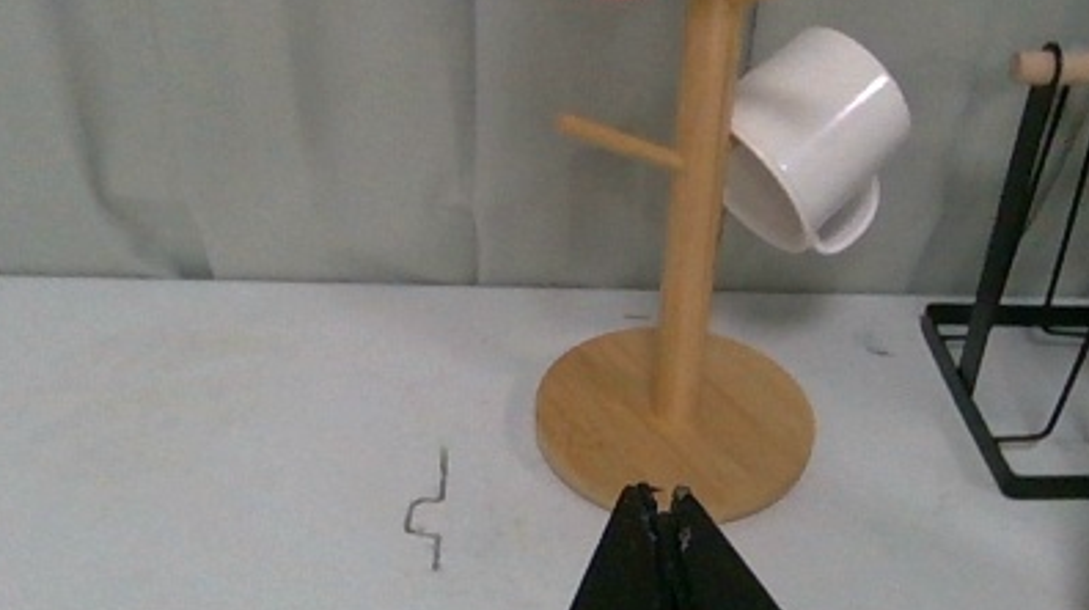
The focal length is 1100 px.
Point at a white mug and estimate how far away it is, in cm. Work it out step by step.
Position in the image: (820, 116)
Edge pixels: (770, 240), (850, 39)
Size in the image = √((850 - 770)² + (240 - 39)²) = 216 px
Real size ≈ 8.8 cm
Depth = focal length · real size / size in the image = 1100 · 8.8 / 216 = 44.8 cm
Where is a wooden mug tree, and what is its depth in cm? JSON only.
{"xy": [675, 405], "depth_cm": 48.1}
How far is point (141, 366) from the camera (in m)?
0.539
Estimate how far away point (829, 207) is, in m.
0.437
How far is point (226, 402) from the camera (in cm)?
51.7
